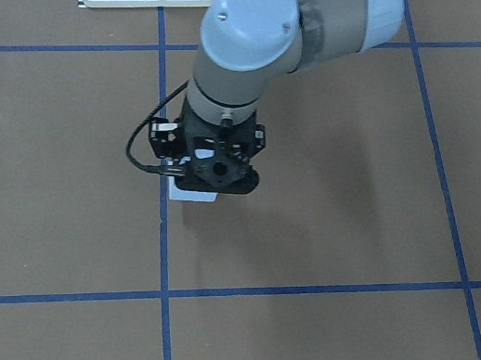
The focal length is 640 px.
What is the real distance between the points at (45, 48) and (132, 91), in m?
0.15
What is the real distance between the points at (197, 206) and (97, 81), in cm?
25.9
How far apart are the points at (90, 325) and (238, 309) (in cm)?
19.0
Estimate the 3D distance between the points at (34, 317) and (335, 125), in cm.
50.9
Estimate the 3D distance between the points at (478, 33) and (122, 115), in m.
0.59
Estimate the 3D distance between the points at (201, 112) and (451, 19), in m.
0.62
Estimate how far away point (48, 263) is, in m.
0.84
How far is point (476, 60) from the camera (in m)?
1.02
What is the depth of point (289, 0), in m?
0.54
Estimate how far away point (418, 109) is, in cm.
97.4
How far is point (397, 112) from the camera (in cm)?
97.0
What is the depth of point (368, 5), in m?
0.58
